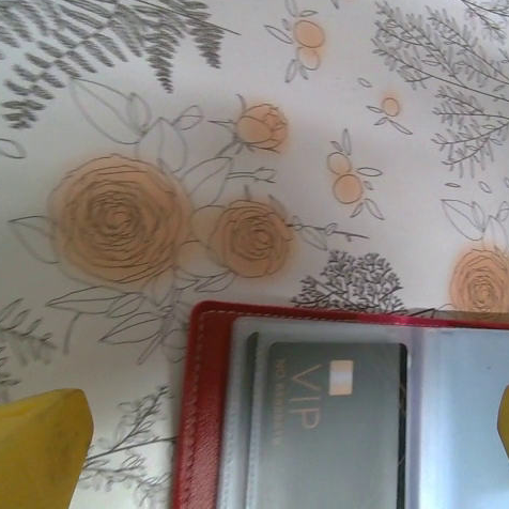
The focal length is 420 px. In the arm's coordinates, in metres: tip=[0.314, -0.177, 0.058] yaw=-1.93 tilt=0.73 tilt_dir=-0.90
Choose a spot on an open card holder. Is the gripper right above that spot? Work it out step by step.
Open card holder: pixel (199, 423)
Spot straight below the gripper: (238, 380)
Offset right in the picture ~ -0.013 m
Offset up in the picture ~ -0.012 m
Picture right, in the arm's axes = (cos(yaw), sin(yaw)) = (cos(-1.93), sin(-1.93)) = (-0.352, -0.936)
Picture up, in the arm's axes = (-sin(yaw), cos(yaw)) = (0.936, -0.352)
Move = offset right * picture right + offset up * picture up = -0.013 * (-0.352, -0.936) + (-0.012) * (0.936, -0.352) = (-0.007, 0.016) m
New position = tip + move = (0.314, -0.177) + (-0.007, 0.016) = (0.307, -0.161) m
Length of the move = sqrt((-0.007)**2 + 0.016**2) = 0.017 m
Lined up (within 0.02 m)? 0.017 < 0.02, so yes
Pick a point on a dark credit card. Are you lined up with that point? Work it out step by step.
Dark credit card: pixel (333, 409)
Spot straight below the gripper: (238, 380)
Offset right in the picture ~ 0.034 m
Offset up in the picture ~ -0.012 m
Picture right, in the arm's axes = (cos(yaw), sin(yaw)) = (cos(-1.93), sin(-1.93)) = (-0.352, -0.936)
Picture up, in the arm's axes = (-sin(yaw), cos(yaw)) = (0.936, -0.352)
Move = offset right * picture right + offset up * picture up = 0.034 * (-0.352, -0.936) + (-0.012) * (0.936, -0.352) = (-0.023, -0.028) m
New position = tip + move = (0.314, -0.177) + (-0.023, -0.028) = (0.291, -0.205) m
Length of the move = sqrt((-0.023)**2 + (-0.028)**2) = 0.036 m
Lined up (within 0.02 m)? 0.036 >= 0.02, so no
